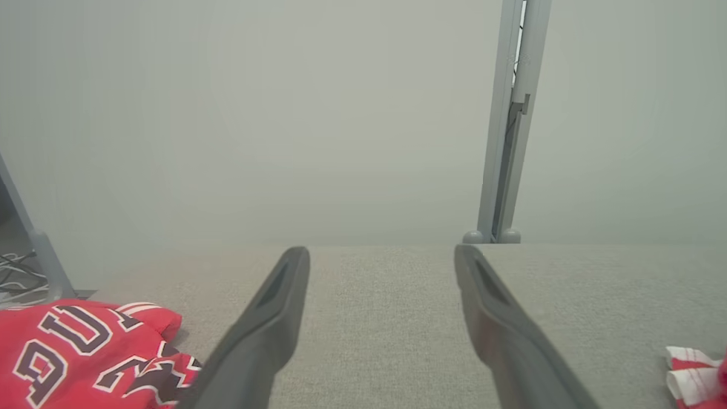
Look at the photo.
Work out how much farther point (655, 97) lies from the camera than point (634, 288) does. I need it in centimetres. Digits only.
26.3

Estimate the distance from the camera to point (633, 219). I need it in centimetres. Digits only.
67.7

What is the depth value of point (300, 102)? I need it in centimetres. Digits only.
65.3

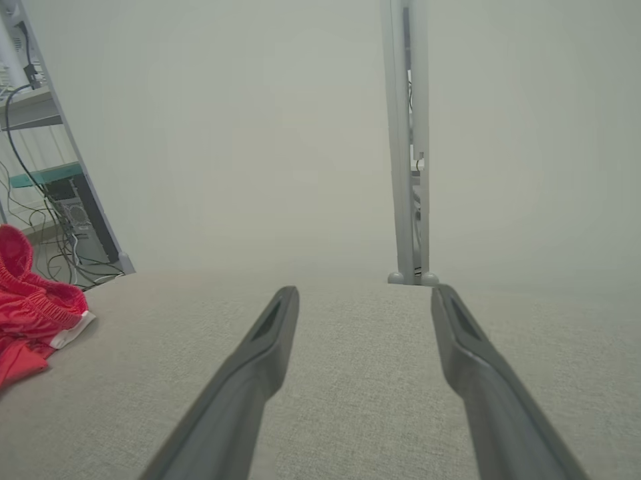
Work out how much farther point (298, 69) lies from the camera than point (65, 425) does. I need it in centimetres. Digits only.
38.1

Estimate the distance from the camera to point (153, 78). I need it in centimetres. Digits only.
83.8

What is the depth value of point (544, 65)? I need it in centimetres. Digits only.
48.6

